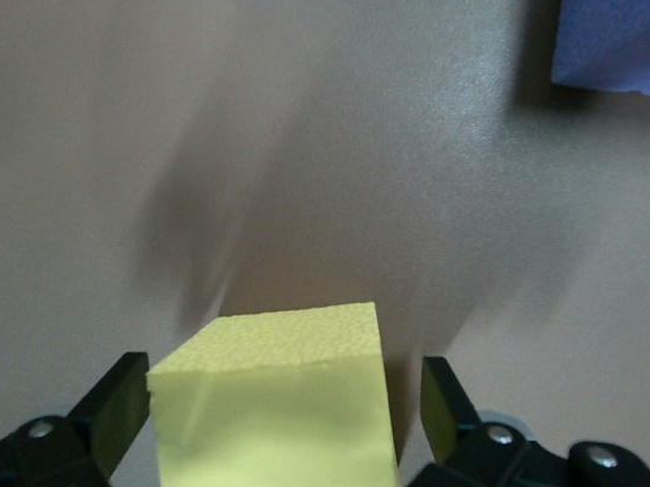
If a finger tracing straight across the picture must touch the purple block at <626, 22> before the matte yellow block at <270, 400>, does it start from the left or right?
Right.
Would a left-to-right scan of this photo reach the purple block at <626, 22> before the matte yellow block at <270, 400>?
No.
